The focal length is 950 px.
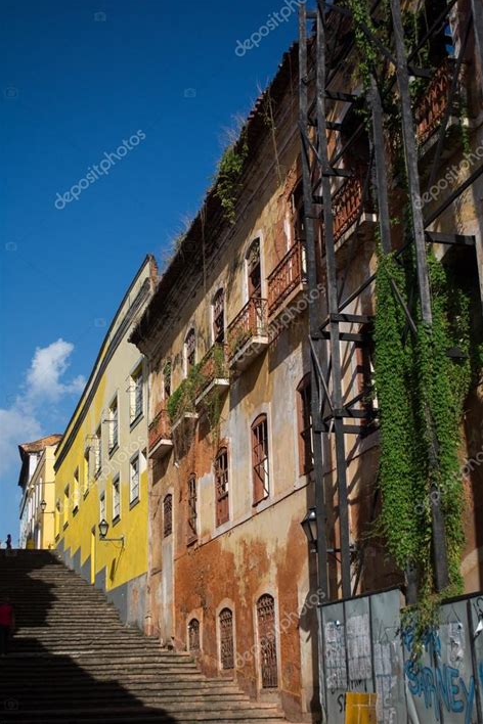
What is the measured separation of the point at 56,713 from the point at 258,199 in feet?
31.7

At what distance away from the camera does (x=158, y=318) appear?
24.1m

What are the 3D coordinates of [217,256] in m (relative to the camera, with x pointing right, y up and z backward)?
(-0.51, 2.24, -20.11)

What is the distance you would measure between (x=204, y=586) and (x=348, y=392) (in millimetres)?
7613

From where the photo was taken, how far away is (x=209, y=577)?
62.9ft

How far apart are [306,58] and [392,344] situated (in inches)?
235

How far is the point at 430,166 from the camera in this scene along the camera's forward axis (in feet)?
38.3

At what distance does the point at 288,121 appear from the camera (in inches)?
642

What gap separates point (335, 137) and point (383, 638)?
8.00 meters

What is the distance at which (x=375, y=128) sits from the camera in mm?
12116

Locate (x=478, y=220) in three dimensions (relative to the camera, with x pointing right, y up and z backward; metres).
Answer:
(2.64, 1.58, -10.59)

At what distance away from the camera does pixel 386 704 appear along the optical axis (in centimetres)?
998

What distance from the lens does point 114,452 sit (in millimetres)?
29408

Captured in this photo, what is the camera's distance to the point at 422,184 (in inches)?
471

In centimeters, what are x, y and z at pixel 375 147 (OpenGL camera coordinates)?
(170, 273, -1210)

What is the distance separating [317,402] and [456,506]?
337cm

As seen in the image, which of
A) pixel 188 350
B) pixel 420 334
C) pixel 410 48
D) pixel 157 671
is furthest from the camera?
pixel 188 350

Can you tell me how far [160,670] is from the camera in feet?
62.0

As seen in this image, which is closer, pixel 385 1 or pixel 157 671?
pixel 385 1

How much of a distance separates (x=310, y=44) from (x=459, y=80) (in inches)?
185

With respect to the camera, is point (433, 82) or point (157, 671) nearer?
point (433, 82)

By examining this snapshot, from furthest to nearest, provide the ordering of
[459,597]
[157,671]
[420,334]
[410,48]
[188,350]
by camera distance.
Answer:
[188,350] > [157,671] > [410,48] > [420,334] > [459,597]

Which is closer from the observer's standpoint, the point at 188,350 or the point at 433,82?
the point at 433,82
